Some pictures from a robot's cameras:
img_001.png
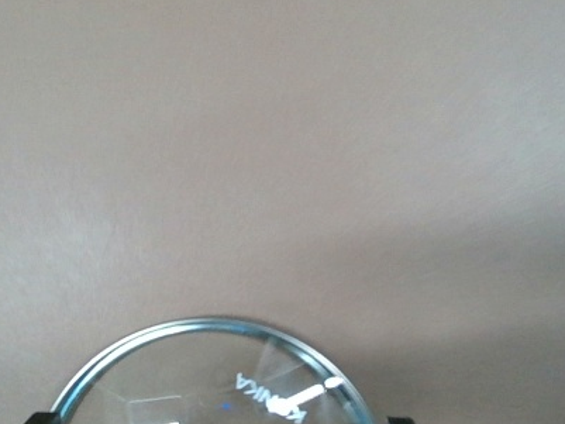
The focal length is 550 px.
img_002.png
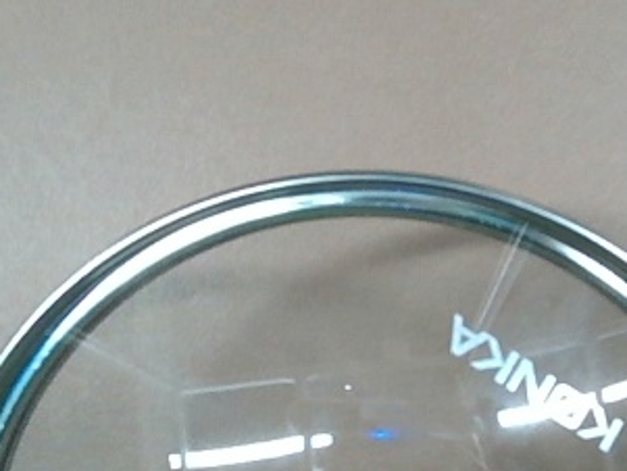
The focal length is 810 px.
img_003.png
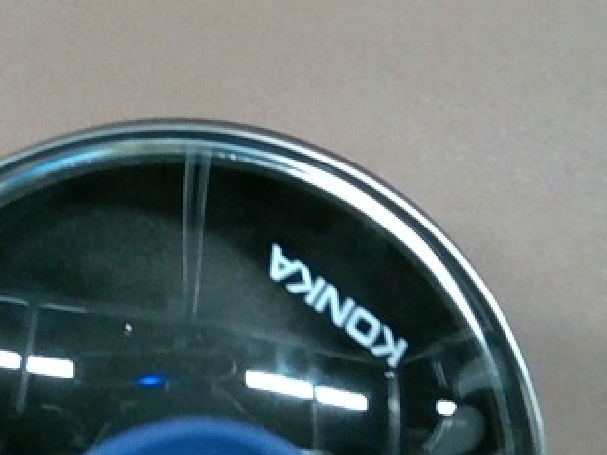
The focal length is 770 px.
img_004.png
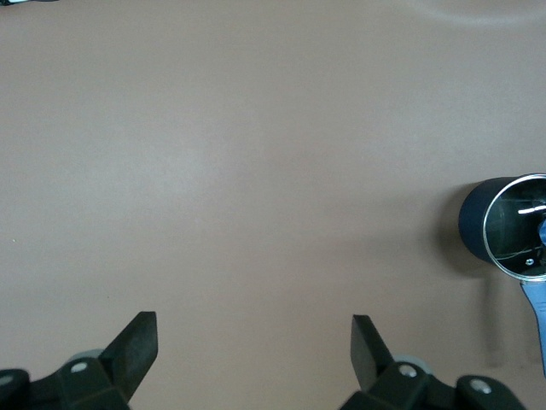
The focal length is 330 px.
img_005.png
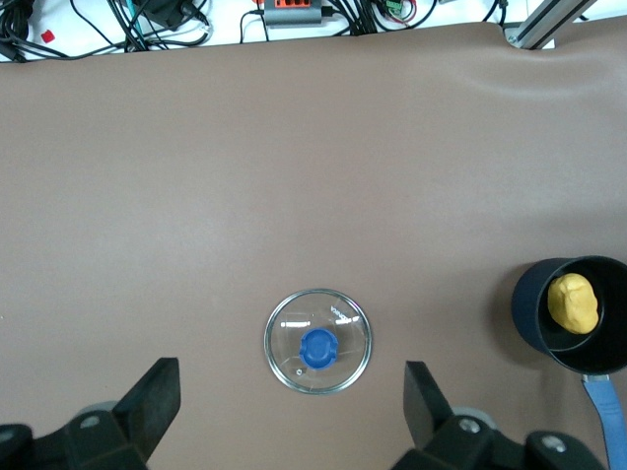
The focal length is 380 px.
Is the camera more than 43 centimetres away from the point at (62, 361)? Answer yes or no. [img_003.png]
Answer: No.
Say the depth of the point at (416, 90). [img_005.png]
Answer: 64.1 centimetres.
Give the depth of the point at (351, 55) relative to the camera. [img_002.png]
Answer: 23.6 centimetres.
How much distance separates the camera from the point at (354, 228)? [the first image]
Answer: 27.0 centimetres.
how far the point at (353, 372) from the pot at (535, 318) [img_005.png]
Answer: 28.5 centimetres.
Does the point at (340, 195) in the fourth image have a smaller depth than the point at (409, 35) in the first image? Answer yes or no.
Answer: No.
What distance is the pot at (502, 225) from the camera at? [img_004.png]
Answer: 58.4 centimetres.
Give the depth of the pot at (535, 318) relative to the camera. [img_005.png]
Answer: 54.7 centimetres.
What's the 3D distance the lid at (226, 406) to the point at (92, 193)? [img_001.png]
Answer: 12.4 centimetres.
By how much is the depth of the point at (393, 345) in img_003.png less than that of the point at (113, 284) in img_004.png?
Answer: 44.9 centimetres.
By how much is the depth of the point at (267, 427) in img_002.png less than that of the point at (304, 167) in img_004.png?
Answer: 38.2 centimetres.
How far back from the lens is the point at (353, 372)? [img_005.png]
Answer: 61.8 centimetres.
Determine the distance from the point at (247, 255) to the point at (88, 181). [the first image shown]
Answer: 8.7 centimetres.
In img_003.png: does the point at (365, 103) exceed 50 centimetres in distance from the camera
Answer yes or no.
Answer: No.
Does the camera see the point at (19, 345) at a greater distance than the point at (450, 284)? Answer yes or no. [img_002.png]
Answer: No.
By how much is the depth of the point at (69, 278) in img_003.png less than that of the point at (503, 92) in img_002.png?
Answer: 5.4 centimetres.
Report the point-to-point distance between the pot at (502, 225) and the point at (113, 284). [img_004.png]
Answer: 72.5 centimetres.
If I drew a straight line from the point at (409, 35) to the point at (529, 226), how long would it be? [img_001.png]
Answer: 11.1 centimetres.
